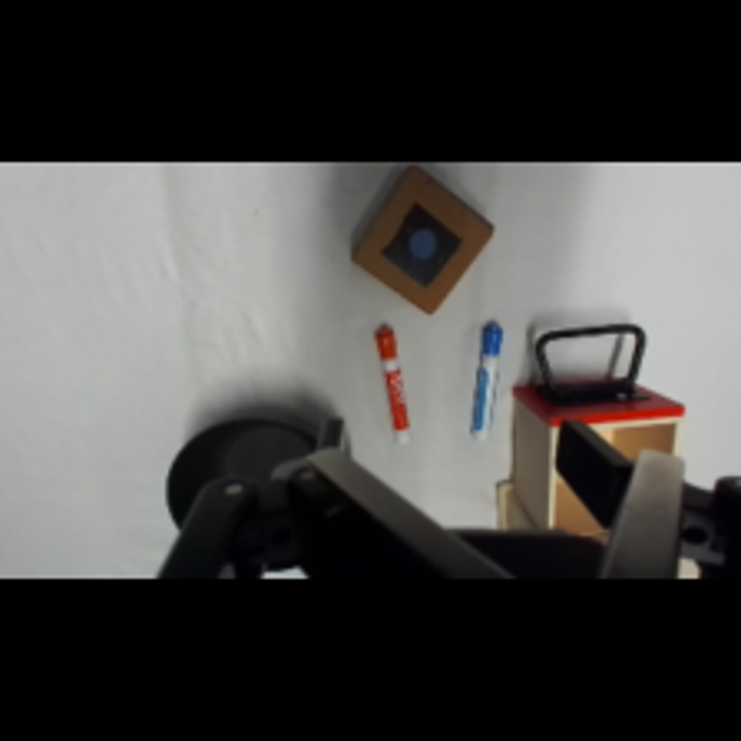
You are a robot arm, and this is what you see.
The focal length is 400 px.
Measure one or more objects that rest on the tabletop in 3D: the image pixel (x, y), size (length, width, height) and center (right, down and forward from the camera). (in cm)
1. blue marker: [484, 398], [12.5, 2.3, 1.7], [12.1, 1.4, 42.1] cm

